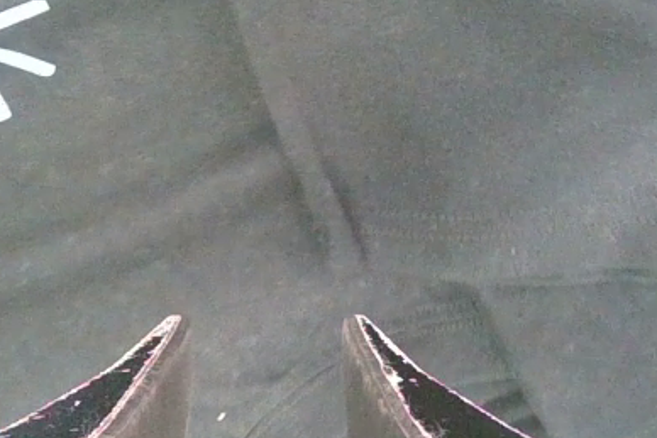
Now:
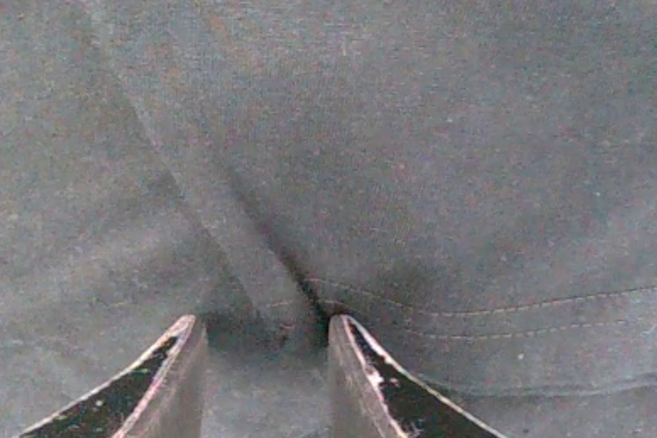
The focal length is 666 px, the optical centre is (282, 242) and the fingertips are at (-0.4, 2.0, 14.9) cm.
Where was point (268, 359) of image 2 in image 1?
[327, 270]
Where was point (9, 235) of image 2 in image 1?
[145, 172]
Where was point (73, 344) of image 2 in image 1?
[184, 257]
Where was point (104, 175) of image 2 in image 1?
[216, 127]
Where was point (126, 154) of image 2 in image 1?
[233, 112]
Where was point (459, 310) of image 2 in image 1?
[469, 215]
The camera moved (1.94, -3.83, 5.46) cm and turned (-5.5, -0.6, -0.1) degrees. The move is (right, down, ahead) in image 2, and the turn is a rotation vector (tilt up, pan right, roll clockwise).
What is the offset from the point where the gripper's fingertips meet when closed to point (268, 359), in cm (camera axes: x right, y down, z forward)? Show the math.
In image 1: (327, 270)
Lens distortion: small
Corrected for the turn = (327, 270) rotated by (5.5, 0.6, 0.1) degrees = (334, 206)
Parallax in y = 206 − 359 = -153 px
Pixels from centre = 206 − 242 = -36 px
Depth = (focal length × move down − pixels from centre × move ahead) / parallax = (666 × (-3.83) − (-36) × 5.46) / (-153) = (-2550.78 − (-196.56)) / (-153) = -2354.22 / (-153) = 15.4 cm
Right of the camera = (x − centre x) × depth / focal length = (268 − 282) × 15.4 / 666 = -0.3 cm
Down from the camera = (y − centre y) × depth / focal length = (359 − 242) × 15.4 / 666 = 2.7 cm
From the fingertips = (right, down, depth) − fingertips = (-0.3, 2.7, 15.4) − (-0.4, 2.0, 14.9) = (0.1, 0.7, 0.5) cm
Would closing now pinch that exact spot? yes
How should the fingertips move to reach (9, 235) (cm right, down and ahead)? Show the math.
In image 1: (145, 172)
Lens distortion: small
Corrected for the turn = (145, 172) rotated by (5.5, 0.6, 0.1) degrees = (150, 106)
Parallax in x = 150 − 9 = 141 px
Pixels from centre = 150 − 282 = -132 px
Depth = (focal length × move right − pixels from centre × move ahead) / parallax = (666 × 1.94 − (-132) × 5.46) / 141 = (1292.04 − (-720.72)) / 141 = 2012.76 / 141 = 14.3 cm
Right of the camera = (x − centre x) × depth / focal length = (9 − 282) × 14.3 / 666 = -5.9 cm
Down from the camera = (y − centre y) × depth / focal length = (235 − 242) × 14.3 / 666 = -0.2 cm
From the fingertips = (right, down, depth) − fingertips = (-5.9, -0.2, 14.3) − (-0.4, 2.0, 14.9) = (-5.5, -2.2, -0.6) cm
Would closing now pinch that exact spot? no
